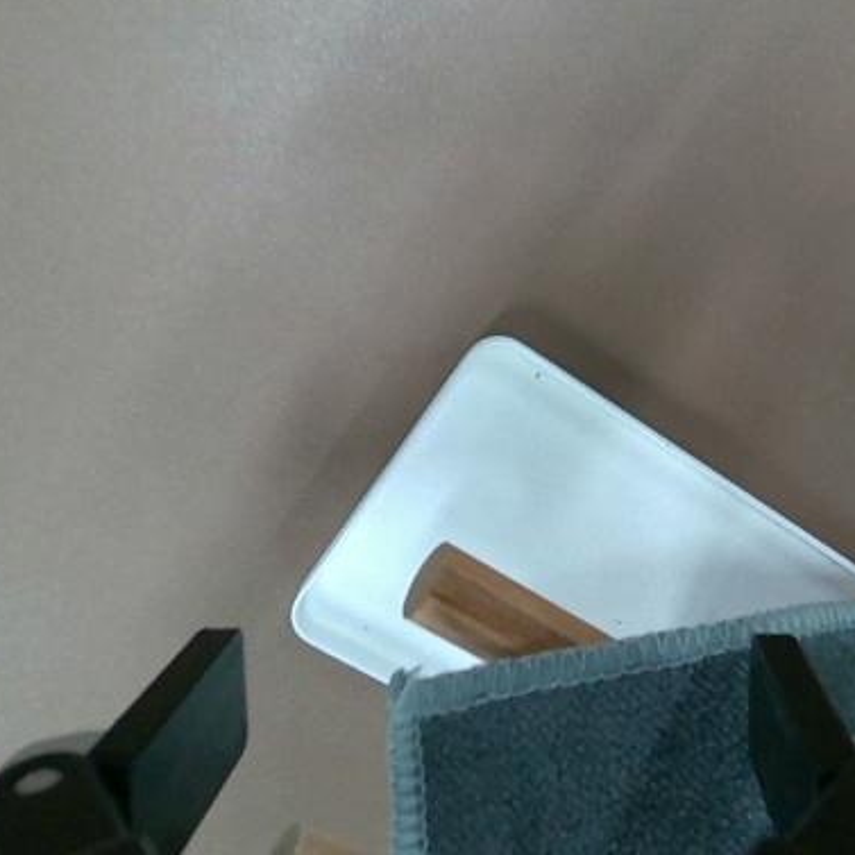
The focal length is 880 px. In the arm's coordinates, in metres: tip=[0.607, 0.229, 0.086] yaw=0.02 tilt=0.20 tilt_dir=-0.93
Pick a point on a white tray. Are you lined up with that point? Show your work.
White tray: at (520, 468)
Where the gripper would land: (500, 652)
Gap right in the picture ≈ 0.011 m
Gap up in the picture ≈ -0.004 m
Picture right, in the arm's axes = (cos(yaw), sin(yaw)) = (cos(0.02), sin(0.02)) = (1.000, 0.020)
Picture up, in the arm's axes = (-sin(yaw), cos(yaw)) = (-0.020, 1.000)
Move = gap right * picture right + gap up * picture up = 0.011 * (1.000, 0.020) + (-0.004) * (-0.020, 1.000) = (0.011, -0.004) m
Target = tip + move = (0.607, 0.229) + (0.011, -0.004) = (0.618, 0.225) m
Length of the move = sqrt(0.011^2 + (-0.004)^2) = 0.012 m
Lined up (within 0.02 m)? 0.012 < 0.02, so yes
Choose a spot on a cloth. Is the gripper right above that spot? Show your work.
Cloth: at (586, 751)
Where the gripper would land: (500, 652)
Gap right in the picture ≈ 0.013 m
Gap up in the picture ≈ -0.005 m
Picture right, in the arm's axes = (cos(yaw), sin(yaw)) = (cos(0.02), sin(0.02)) = (1.000, 0.020)
Picture up, in the arm's axes = (-sin(yaw), cos(yaw)) = (-0.020, 1.000)
Move = gap right * picture right + gap up * picture up = 0.013 * (1.000, 0.020) + (-0.005) * (-0.020, 1.000) = (0.013, -0.005) m
Target = tip + move = (0.607, 0.229) + (0.013, -0.005) = (0.620, 0.224) m
Length of the move = sqrt(0.013^2 + (-0.005)^2) = 0.014 m
Lined up (within 0.02 m)? 0.014 < 0.02, so yes
